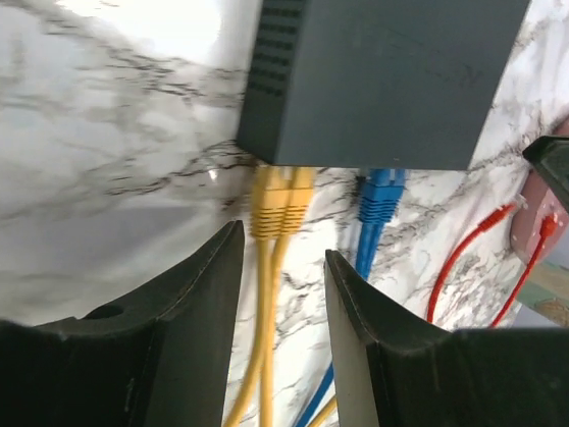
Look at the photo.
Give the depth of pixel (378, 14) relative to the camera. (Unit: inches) Its depth is about 5.6 inches.
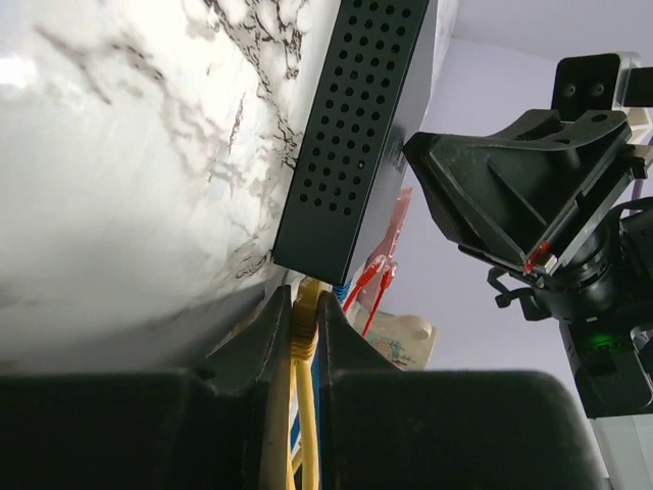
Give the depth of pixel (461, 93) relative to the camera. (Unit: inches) Its depth is about 30.2 inches.
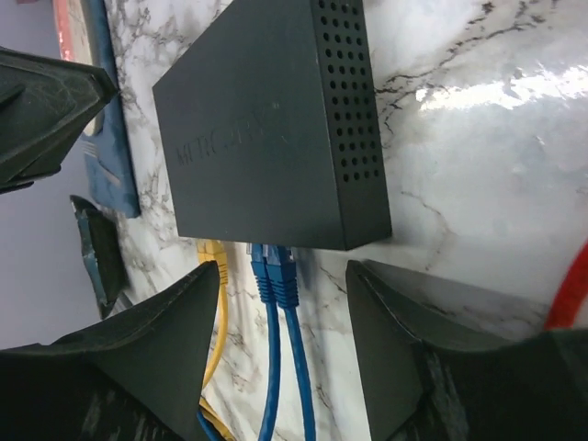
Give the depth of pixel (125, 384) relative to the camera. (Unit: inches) Its depth is about 2.6 inches.
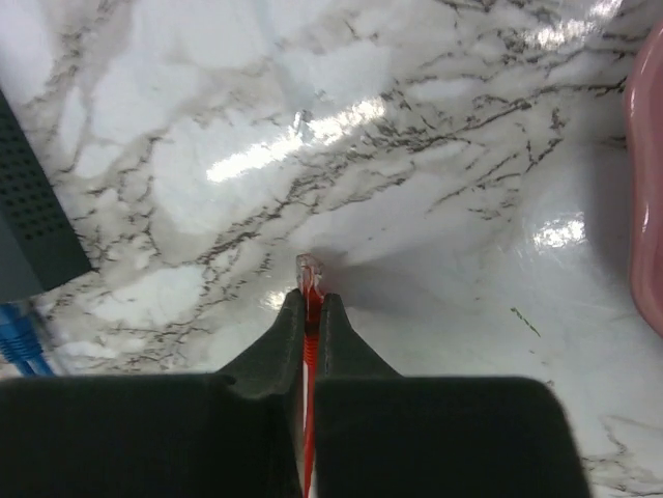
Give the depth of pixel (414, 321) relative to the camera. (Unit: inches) Its depth is about 5.8 inches.
